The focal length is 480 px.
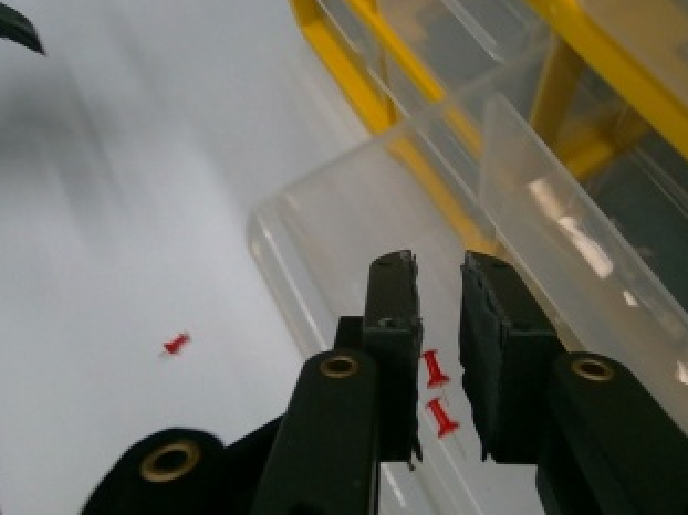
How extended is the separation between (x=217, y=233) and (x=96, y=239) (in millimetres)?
96

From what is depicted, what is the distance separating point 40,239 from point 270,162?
0.607ft

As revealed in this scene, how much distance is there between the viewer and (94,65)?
17.68 inches

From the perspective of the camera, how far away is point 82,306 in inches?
14.15

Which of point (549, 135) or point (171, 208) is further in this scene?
point (171, 208)

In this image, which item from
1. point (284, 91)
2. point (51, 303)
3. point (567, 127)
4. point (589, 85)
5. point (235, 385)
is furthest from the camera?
point (284, 91)

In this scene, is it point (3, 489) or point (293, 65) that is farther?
point (293, 65)

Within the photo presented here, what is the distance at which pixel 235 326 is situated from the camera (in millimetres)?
331

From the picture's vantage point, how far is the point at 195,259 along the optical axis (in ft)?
1.169

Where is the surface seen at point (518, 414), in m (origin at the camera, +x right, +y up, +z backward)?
(0.027, -0.024, -0.072)

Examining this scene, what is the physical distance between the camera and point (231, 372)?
320 mm

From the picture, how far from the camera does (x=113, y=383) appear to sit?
334 mm

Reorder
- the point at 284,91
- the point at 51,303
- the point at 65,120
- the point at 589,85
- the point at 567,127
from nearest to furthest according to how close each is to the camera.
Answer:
1. the point at 589,85
2. the point at 567,127
3. the point at 51,303
4. the point at 284,91
5. the point at 65,120

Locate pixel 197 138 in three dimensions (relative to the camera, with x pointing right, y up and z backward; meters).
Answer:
(-0.116, 0.096, -0.397)

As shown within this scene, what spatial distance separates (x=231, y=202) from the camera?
14.50 inches

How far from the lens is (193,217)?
1.214 ft

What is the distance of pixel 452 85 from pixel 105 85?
0.350m

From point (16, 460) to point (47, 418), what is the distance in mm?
29

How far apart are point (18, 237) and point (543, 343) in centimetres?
42.6

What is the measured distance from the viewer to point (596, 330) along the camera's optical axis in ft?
0.604

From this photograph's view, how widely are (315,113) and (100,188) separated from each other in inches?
7.05

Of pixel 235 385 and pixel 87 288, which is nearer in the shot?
pixel 235 385

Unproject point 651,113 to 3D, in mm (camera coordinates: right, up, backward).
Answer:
(74, 35, -109)
